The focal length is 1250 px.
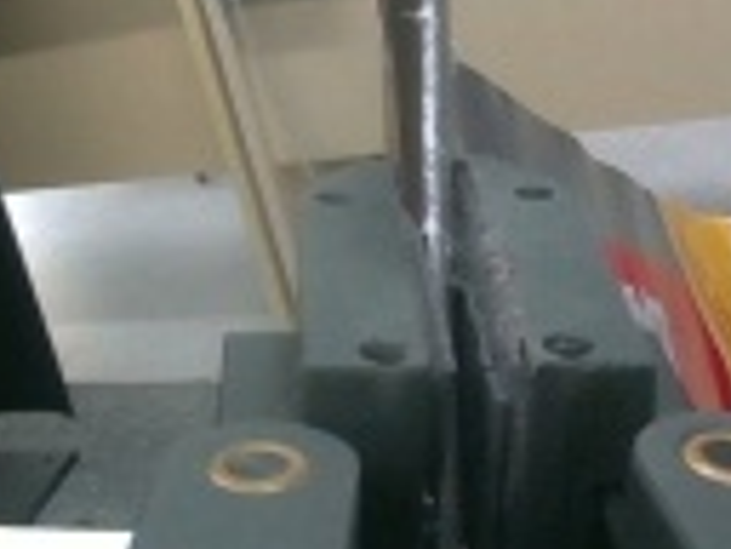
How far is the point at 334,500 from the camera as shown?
2.68 inches

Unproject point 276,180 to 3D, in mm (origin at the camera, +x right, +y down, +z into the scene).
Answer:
(-129, -138, 1789)

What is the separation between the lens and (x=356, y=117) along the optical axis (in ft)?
5.60

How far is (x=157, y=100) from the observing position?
5.766ft

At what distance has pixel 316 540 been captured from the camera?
65 millimetres

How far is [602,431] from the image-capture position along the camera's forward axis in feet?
0.26

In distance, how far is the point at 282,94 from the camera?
5.622ft

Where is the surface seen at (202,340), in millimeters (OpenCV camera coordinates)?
(-266, 104, 2019)

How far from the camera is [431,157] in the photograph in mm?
103

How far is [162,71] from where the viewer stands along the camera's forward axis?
1.73 metres

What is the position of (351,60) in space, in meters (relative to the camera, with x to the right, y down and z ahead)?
(-0.021, -0.289, 1.659)

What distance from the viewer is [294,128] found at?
68.62 inches
